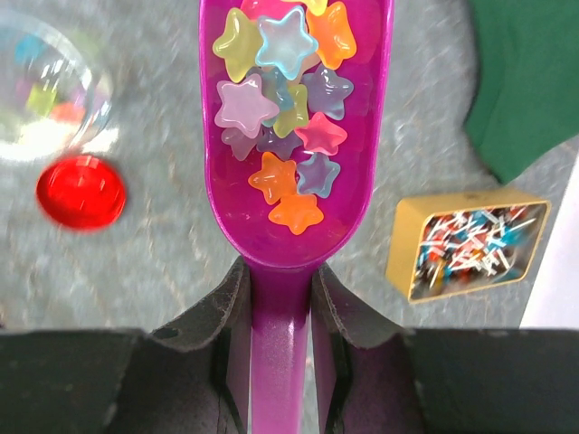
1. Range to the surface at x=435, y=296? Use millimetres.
444 millimetres from the camera.
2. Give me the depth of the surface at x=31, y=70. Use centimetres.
Approximately 25.5 centimetres.
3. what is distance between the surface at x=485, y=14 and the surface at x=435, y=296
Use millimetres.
Close to 313 millimetres.
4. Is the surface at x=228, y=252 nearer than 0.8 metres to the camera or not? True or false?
True
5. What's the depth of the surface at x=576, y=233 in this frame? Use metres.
0.513 metres from the camera.
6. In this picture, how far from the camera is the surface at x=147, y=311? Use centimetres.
I'd estimate 36.3 centimetres.
